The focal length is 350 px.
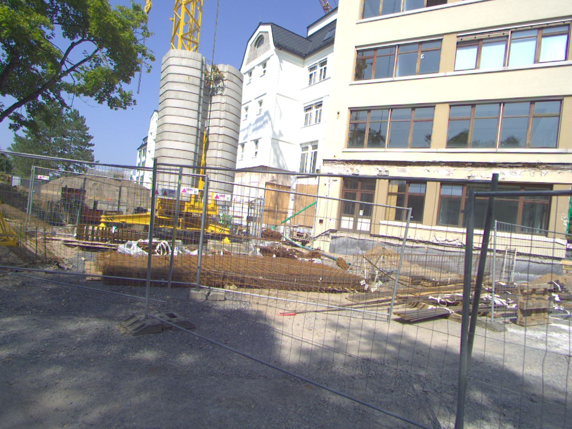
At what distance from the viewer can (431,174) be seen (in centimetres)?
2035

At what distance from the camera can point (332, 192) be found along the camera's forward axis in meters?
23.1

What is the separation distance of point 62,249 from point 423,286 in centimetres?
1007

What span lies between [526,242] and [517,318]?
1315 centimetres

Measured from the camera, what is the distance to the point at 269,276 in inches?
301

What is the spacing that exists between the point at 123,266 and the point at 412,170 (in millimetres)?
17956

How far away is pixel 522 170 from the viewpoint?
18.4m

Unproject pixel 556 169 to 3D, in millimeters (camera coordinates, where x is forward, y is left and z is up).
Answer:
(17736, -13321, 2137)

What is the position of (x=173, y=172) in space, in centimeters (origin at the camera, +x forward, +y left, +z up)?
(1217, 391, 139)

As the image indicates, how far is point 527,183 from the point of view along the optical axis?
18.4m

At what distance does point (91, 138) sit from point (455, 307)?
74.1m

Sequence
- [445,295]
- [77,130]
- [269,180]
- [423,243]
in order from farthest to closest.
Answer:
[77,130] → [269,180] → [423,243] → [445,295]

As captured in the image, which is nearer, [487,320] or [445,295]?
[487,320]

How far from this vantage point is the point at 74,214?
15.1 metres

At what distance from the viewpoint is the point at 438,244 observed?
2001 cm

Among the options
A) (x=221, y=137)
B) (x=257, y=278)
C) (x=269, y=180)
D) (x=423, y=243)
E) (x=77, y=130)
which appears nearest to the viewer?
(x=257, y=278)

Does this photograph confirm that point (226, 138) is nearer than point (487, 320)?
No

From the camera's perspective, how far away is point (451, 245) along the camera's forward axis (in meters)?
19.7

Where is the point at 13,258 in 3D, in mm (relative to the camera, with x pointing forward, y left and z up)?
(7189, 5669, -876)

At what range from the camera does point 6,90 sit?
14817 mm

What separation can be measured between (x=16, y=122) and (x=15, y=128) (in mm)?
451

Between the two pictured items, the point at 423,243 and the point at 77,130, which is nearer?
the point at 423,243

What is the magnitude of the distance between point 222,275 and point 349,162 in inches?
677
